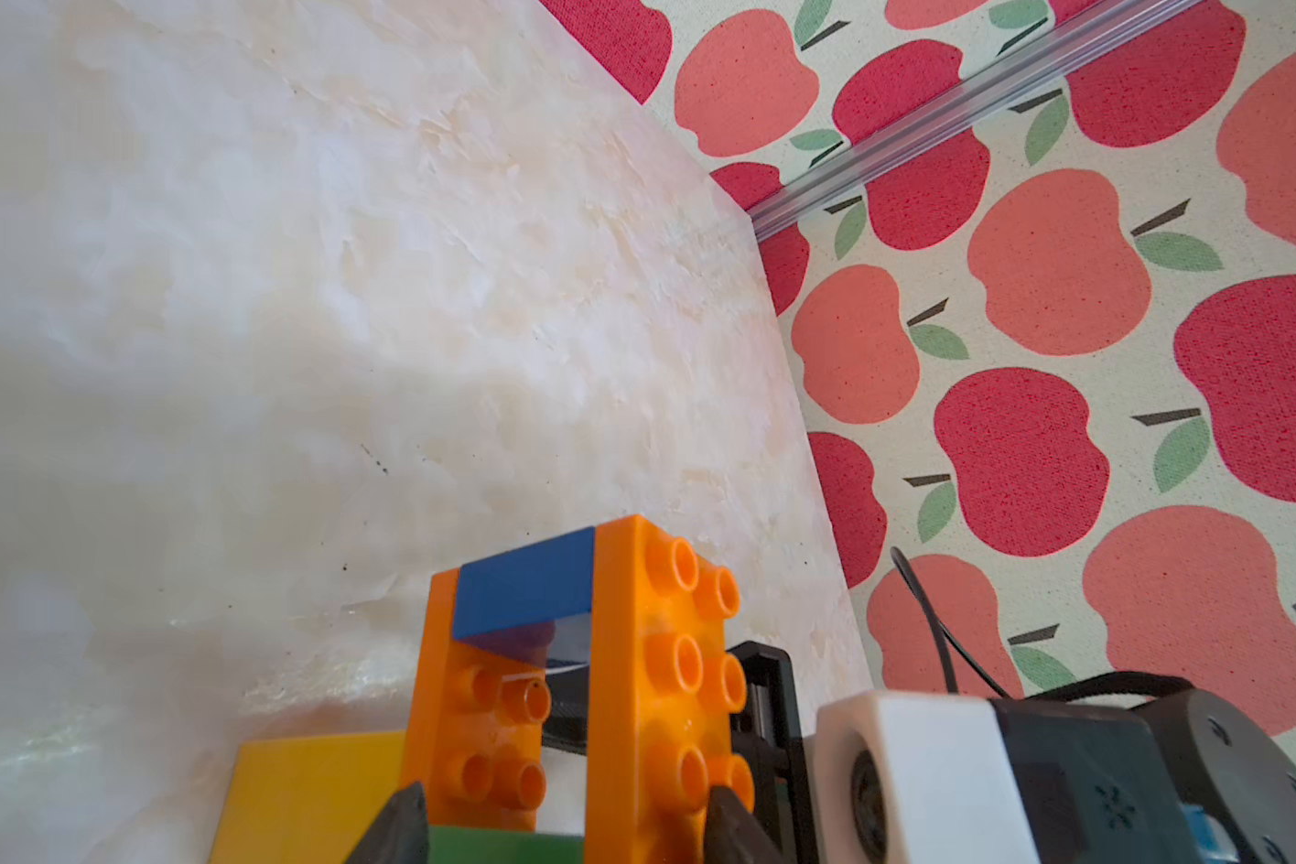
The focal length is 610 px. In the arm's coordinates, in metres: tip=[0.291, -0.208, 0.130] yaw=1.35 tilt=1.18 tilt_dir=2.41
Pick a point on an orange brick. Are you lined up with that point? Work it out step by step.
Orange brick: pixel (663, 679)
Where the gripper would land if it went straight down: (486, 811)
Gap right in the image: about -0.004 m
Gap up in the image: about 0.015 m
Image right, in the arm's axes = (cos(yaw), sin(yaw)) = (cos(1.35), sin(1.35)) = (0.219, 0.976)
Image up, in the arm's axes = (-sin(yaw), cos(yaw)) = (-0.976, 0.219)
Move = gap right * image right + gap up * image up = -0.004 * (0.219, 0.976) + 0.015 * (-0.976, 0.219) = (-0.016, -0.001) m
Goal = tip + move = (0.291, -0.208) + (-0.016, -0.001) = (0.275, -0.209) m
Distance to move = sqrt((-0.016)^2 + (-0.001)^2) = 0.016 m
Lined up (within 0.02 m)? 0.016 < 0.02, so yes
